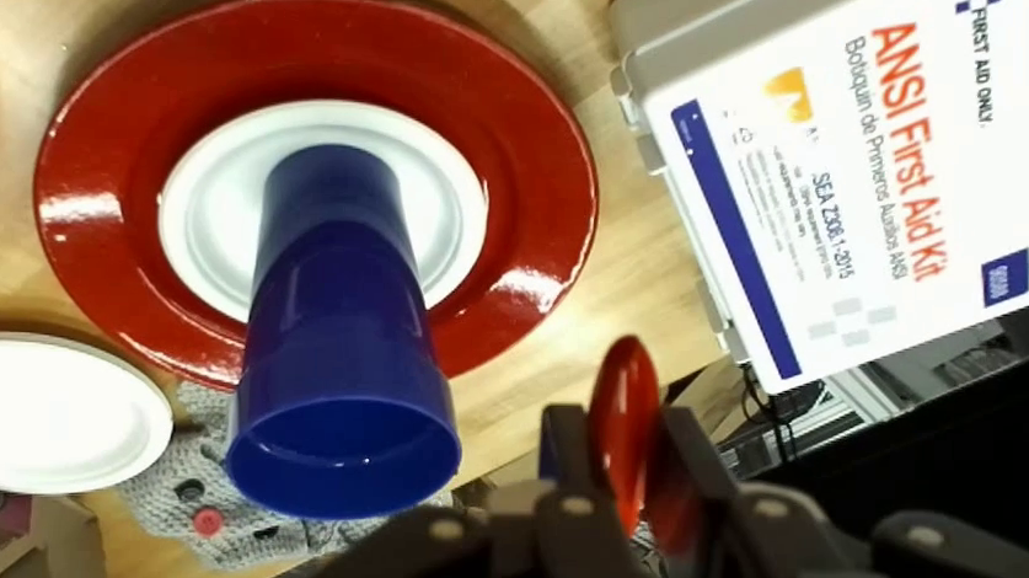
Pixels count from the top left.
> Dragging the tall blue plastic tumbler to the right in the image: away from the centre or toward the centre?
toward the centre
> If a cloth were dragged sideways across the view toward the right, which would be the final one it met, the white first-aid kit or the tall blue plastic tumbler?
the white first-aid kit
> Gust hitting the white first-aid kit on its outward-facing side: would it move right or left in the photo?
left
